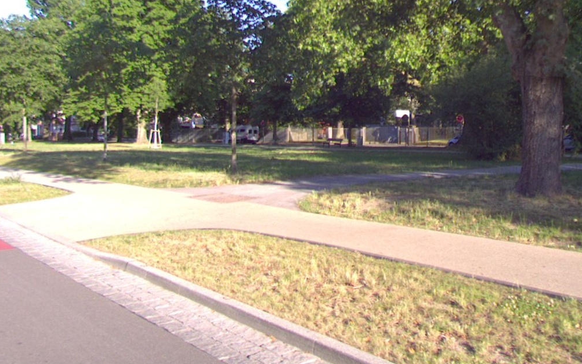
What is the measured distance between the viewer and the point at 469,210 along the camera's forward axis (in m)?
8.27

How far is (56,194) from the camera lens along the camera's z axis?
575 inches

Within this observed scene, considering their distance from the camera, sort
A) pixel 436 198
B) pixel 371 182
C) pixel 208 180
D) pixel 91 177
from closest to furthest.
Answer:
pixel 436 198 < pixel 371 182 < pixel 208 180 < pixel 91 177

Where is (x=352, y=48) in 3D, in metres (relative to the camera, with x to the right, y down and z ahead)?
(3.01, -6.35, 27.76)

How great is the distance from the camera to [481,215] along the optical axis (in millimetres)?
7996

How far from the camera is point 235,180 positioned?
1528 cm

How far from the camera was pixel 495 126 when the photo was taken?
21.3 meters

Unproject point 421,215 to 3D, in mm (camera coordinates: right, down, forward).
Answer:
(1962, 491, 8590)

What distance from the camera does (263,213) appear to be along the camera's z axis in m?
9.94

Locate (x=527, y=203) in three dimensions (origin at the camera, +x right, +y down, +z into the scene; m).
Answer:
(3.48, 0.32, 8.24)

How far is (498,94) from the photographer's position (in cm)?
2041

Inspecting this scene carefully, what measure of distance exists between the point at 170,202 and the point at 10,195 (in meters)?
4.62

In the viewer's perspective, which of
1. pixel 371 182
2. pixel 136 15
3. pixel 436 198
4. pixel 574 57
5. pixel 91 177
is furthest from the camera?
pixel 136 15

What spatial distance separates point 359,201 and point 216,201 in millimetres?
3336

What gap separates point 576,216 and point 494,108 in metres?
13.6

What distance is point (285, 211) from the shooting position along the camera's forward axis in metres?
10.3

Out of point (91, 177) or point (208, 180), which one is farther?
point (91, 177)

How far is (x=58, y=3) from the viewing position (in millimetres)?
80381

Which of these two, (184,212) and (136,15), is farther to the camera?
(136,15)

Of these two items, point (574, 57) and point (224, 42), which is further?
point (224, 42)

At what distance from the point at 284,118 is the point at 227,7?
34.2m

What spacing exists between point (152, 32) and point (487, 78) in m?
42.0

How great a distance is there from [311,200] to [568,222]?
530cm
